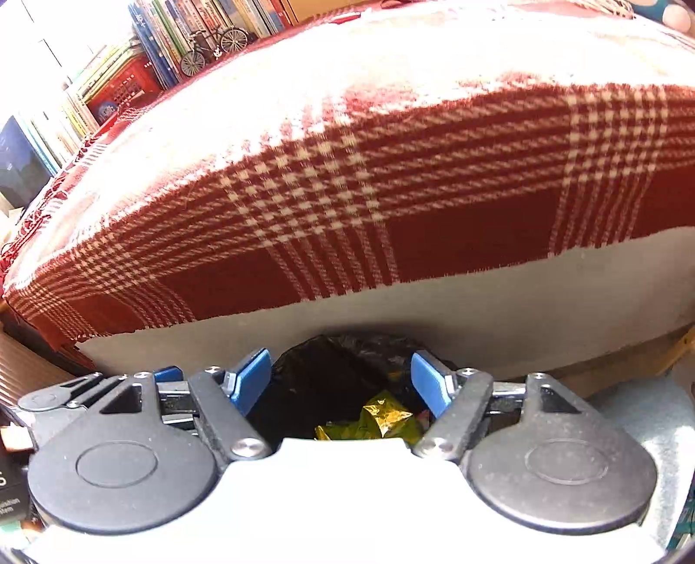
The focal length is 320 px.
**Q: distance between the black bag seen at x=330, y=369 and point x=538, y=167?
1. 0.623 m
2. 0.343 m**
2.

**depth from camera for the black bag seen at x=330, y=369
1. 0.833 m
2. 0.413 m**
2.

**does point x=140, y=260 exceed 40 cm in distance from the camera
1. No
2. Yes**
1.

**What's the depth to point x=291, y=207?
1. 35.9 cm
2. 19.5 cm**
2.

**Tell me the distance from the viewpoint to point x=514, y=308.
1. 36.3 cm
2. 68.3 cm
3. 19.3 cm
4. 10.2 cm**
1.

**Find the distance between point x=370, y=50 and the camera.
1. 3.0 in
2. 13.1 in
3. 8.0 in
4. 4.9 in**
3.

